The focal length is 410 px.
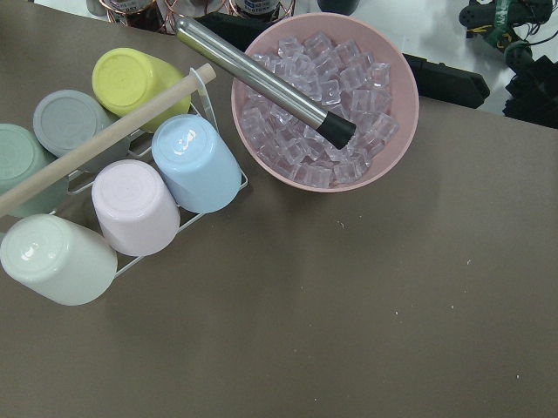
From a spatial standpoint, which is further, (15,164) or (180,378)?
(180,378)

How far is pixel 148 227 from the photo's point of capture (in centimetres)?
35.0

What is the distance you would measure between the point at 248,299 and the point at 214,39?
28.7 centimetres

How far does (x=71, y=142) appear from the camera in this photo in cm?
34.1

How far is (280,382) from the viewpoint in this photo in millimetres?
470

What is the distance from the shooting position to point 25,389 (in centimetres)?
45.1

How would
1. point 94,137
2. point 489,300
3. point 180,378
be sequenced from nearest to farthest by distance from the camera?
point 94,137 → point 180,378 → point 489,300

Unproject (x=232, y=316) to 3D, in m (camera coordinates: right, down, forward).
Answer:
(-0.055, 0.124, 0.478)

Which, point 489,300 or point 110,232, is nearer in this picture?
point 110,232

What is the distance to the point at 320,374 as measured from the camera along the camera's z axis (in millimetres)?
475

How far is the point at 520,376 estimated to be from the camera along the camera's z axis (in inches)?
19.24

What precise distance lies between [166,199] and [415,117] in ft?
0.88

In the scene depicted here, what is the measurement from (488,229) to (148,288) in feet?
1.40

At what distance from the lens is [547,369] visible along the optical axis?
19.38 inches

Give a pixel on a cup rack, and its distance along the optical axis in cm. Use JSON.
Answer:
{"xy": [78, 185], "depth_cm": 49.0}

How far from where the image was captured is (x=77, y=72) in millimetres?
517

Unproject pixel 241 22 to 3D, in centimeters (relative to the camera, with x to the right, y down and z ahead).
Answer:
(-4.6, -22.8, 48.7)

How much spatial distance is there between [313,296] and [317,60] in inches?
10.90
